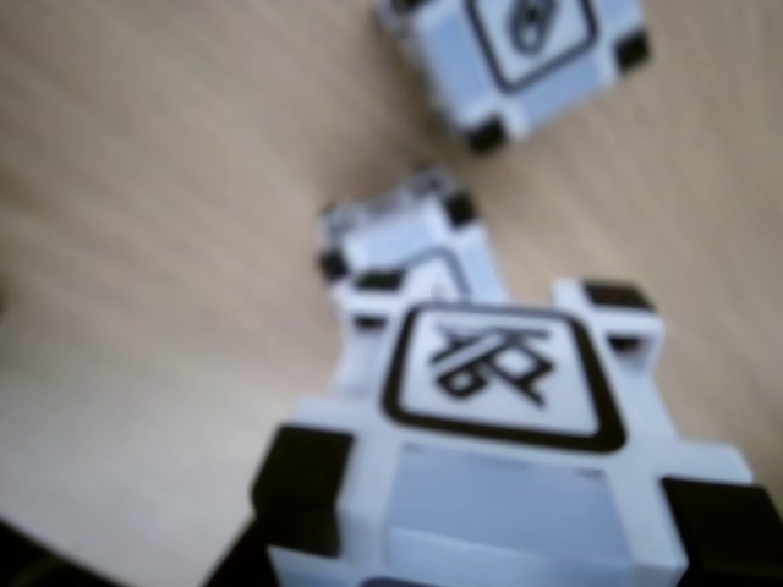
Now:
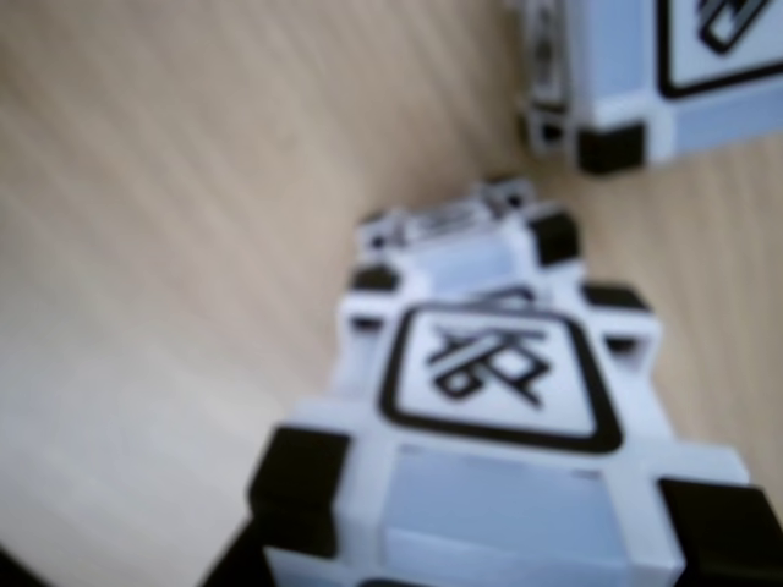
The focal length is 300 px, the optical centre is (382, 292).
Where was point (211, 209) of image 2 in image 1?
[263, 217]
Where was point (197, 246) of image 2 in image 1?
[259, 249]
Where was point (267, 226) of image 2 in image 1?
[304, 220]
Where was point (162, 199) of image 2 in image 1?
[230, 219]
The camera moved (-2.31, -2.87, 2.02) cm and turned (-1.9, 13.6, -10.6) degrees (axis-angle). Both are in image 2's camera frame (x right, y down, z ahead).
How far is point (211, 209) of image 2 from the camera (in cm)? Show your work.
In image 1: (263, 217)
Lens distortion: small
With the camera's turn undone = (263, 217) rotated by (1.9, -13.6, 10.6) degrees = (189, 165)
Parallax in y = 165 - 209 = -44 px
Pixels from centre = 165 - 292 = -127 px
Depth = (focal length * move down - pixels from centre * move ahead) / parallax = (300 * (-2.87) - (-127) * 2.02) / (-44) = (-861 - (-256.54)) / (-44) = -604.46 / (-44) = 13.7 cm
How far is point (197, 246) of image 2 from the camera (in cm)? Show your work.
In image 1: (259, 249)
Lens distortion: small
With the camera's turn undone = (259, 249) rotated by (1.9, -13.6, 10.6) degrees = (177, 200)
Parallax in y = 200 - 246 = -46 px
Pixels from centre = 200 - 292 = -92 px
Depth = (focal length * move down - pixels from centre * move ahead) / parallax = (300 * (-2.87) - (-92) * 2.02) / (-46) = (-861 - (-185.84)) / (-46) = -675.16 / (-46) = 14.7 cm
